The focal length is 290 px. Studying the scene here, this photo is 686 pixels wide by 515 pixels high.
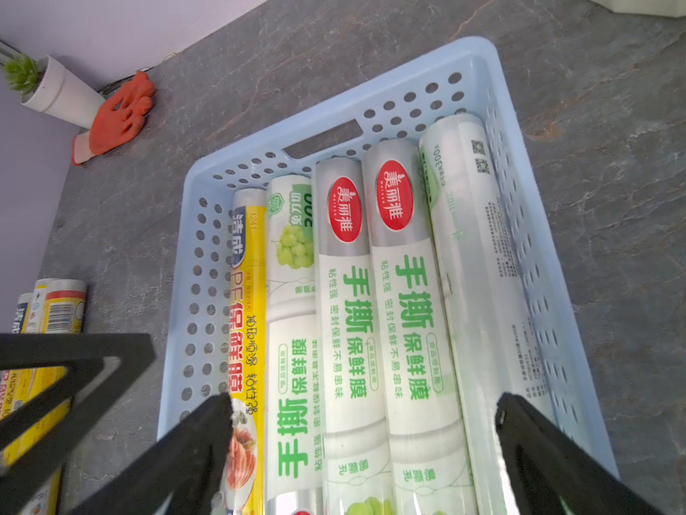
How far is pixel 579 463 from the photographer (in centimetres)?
6.1

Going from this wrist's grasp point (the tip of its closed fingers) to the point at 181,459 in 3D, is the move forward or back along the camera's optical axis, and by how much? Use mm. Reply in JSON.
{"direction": "back", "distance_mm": 19}

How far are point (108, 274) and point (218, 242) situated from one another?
0.924 ft

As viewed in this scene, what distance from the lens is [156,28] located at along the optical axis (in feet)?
1.622

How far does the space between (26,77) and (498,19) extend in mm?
716

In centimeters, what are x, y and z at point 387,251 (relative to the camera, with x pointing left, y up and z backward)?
(-3.1, 0.4, -19.6)

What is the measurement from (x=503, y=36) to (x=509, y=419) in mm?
292

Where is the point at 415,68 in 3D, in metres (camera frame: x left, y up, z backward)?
(-0.046, 0.111, -0.178)

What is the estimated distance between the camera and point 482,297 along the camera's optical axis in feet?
0.535

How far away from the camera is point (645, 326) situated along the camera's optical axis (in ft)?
0.531

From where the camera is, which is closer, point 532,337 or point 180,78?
point 532,337

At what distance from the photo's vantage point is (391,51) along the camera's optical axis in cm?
29.6

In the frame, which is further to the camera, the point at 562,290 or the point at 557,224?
the point at 557,224

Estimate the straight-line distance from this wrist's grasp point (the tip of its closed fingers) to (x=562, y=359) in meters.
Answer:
0.093

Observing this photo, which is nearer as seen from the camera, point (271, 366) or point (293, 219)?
point (271, 366)

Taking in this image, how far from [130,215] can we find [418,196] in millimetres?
449

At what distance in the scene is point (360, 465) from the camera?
0.176 m

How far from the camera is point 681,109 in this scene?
175 mm

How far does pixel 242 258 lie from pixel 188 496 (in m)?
0.191

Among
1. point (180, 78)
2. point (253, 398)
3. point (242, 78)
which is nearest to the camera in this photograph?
point (253, 398)

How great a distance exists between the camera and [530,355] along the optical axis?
150 mm

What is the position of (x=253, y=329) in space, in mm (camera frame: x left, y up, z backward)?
(72, -54, -241)

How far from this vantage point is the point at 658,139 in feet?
0.582

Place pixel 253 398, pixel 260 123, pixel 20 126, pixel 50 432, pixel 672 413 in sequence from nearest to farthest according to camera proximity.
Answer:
1. pixel 50 432
2. pixel 672 413
3. pixel 253 398
4. pixel 260 123
5. pixel 20 126

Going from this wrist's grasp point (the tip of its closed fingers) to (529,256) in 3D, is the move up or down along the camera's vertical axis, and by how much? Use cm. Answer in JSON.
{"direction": "up", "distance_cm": 4.9}

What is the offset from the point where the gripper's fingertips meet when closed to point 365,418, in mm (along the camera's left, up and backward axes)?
(-9, -45, -86)

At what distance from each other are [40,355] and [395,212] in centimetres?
18.9
